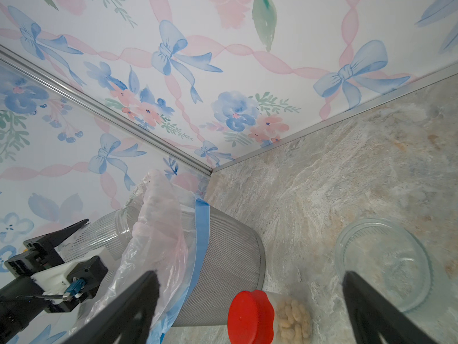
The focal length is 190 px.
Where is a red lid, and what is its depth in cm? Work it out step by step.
Pixel: (250, 312)
Opposite edges: (227, 317), (274, 317)
Size in pixels = 274 − 227 = 47 px
Physical size ≈ 6.9 cm
Depth = focal length × physical size ÷ size in pixels = 190 × 6.9 ÷ 47 = 27.9 cm
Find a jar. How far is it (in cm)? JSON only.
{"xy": [269, 318], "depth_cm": 26.3}
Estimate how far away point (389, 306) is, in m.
0.069
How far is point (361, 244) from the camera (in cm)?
20.2
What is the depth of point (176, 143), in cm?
82.2
